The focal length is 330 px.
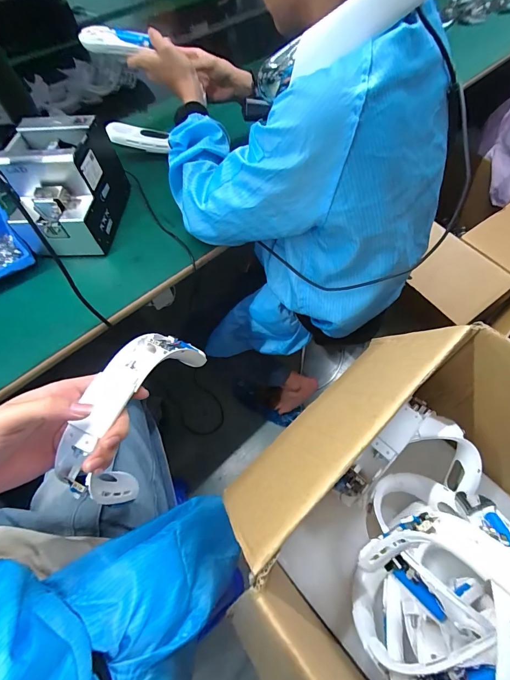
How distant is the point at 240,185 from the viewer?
16.94 inches

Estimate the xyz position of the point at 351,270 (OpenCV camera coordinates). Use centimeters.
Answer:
(15.4, -11.4, 50.9)

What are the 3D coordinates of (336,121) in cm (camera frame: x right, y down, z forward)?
(9.1, -24.4, 34.6)

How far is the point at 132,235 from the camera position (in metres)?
0.568

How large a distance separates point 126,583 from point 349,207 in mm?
552

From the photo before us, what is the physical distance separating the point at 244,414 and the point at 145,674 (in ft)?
2.446

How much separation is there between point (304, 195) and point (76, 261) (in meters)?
0.411

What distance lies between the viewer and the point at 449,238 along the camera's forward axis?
2.994ft

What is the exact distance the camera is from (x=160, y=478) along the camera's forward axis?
0.614 metres

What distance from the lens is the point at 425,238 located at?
0.585 m

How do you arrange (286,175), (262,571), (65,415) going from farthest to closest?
(286,175) > (262,571) > (65,415)

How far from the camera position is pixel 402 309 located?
1.054 m

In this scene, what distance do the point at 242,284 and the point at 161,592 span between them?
594mm

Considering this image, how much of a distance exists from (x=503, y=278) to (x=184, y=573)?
1025 millimetres

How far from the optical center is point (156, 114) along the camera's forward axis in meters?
0.858

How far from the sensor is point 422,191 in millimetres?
464

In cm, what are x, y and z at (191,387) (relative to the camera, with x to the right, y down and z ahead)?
(-21.4, 15.5, 113.1)

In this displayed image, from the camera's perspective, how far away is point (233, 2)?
1.245 m

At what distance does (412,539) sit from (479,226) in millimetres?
1021

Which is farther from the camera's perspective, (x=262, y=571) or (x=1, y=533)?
(x=1, y=533)

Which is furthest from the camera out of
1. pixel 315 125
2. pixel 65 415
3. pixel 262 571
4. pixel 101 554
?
pixel 101 554

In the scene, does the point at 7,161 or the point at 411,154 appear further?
the point at 7,161

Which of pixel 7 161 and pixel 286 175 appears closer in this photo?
pixel 286 175
